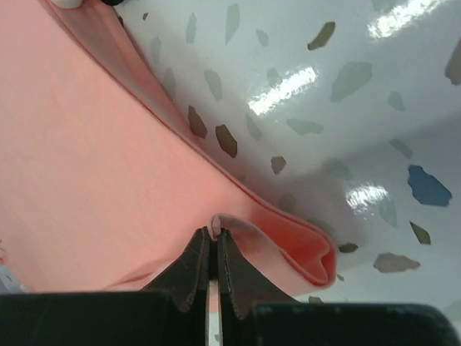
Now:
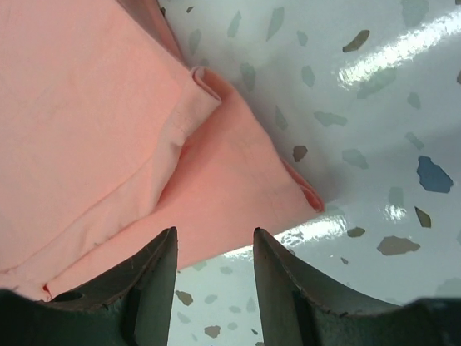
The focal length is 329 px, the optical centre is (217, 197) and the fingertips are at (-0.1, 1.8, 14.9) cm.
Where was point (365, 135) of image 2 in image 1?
[345, 142]
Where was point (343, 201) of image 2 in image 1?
[330, 216]
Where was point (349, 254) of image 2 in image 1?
[344, 271]
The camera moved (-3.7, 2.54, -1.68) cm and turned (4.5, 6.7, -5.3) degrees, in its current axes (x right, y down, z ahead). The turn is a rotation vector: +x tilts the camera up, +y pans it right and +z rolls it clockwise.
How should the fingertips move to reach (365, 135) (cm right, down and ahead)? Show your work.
Same point in image 1: (345, 142)
Lens distortion: small
With the camera's turn undone = (345, 142) rotated by (-4.5, -6.7, 5.3) degrees = (305, 180)
Disparity in x = 305 - 365 = -60 px
Pixels from centre = 305 - 217 = 88 px
Depth = (focal length * move right - pixels from centre * move ahead) / disparity = (329 * (-3.7) - 88 * (-1.68)) / (-60) = (-1217.3 - (-147.84)) / (-60) = -1069.46 / (-60) = 17.8 cm
Right of the camera = (x - centre x) * depth / focal length = (365 - 217) * 17.8 / 329 = 8.0 cm
Down from the camera = (y - centre y) * depth / focal length = (135 - 197) * 17.8 / 329 = -3.4 cm
Offset = (right, down, depth) - fingertips = (8.0, -3.4, 17.8) - (-0.1, 1.8, 14.9) = (8.1, -5.2, 2.9) cm
Is that point where the fingertips would close? no
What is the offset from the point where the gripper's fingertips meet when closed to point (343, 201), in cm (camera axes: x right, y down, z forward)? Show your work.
Same point in image 1: (330, 216)
Lens distortion: small
With the camera's turn undone = (330, 216) rotated by (-4.5, -6.7, 5.3) degrees = (286, 249)
Disparity in x = 286 - 343 = -57 px
Pixels from centre = 286 - 217 = 69 px
Depth = (focal length * move right - pixels from centre * move ahead) / disparity = (329 * (-3.7) - 69 * (-1.68)) / (-57) = (-1217.3 - (-115.92)) / (-57) = -1101.38 / (-57) = 19.3 cm
Right of the camera = (x - centre x) * depth / focal length = (343 - 217) * 19.3 / 329 = 7.4 cm
Down from the camera = (y - centre y) * depth / focal length = (201 - 197) * 19.3 / 329 = 0.2 cm
Offset = (right, down, depth) - fingertips = (7.4, 0.2, 19.3) - (-0.1, 1.8, 14.9) = (7.5, -1.6, 4.4) cm
Is that point where the fingertips would close? no
